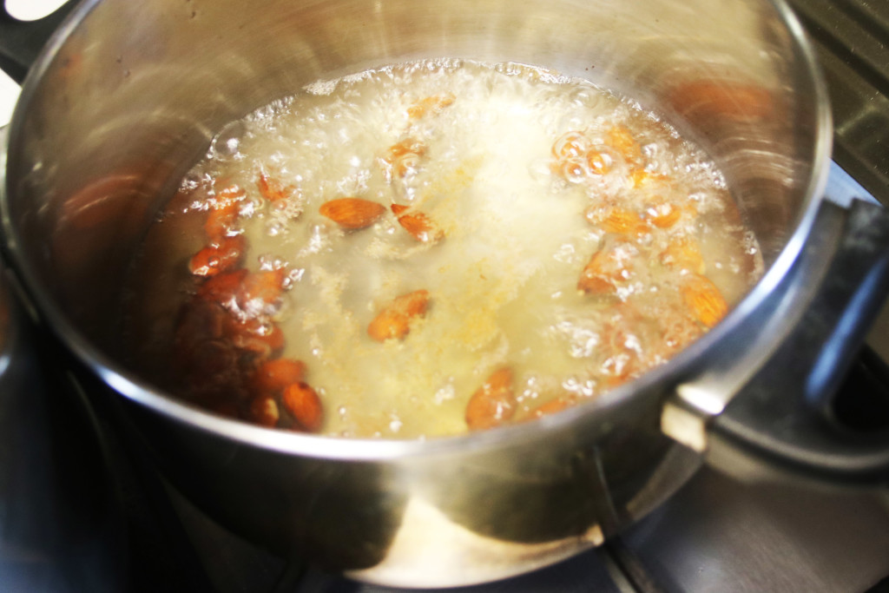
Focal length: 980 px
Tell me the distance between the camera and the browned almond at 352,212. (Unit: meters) About 0.332 m.
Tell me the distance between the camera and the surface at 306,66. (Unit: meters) About 0.372 m.
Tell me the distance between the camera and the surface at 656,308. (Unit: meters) About 0.304 m.
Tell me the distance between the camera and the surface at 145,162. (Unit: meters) About 0.342 m.
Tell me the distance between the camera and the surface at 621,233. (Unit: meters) About 0.325 m.
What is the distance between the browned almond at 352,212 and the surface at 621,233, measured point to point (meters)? About 0.090 m.
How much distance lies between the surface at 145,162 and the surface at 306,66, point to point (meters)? About 0.072 m.
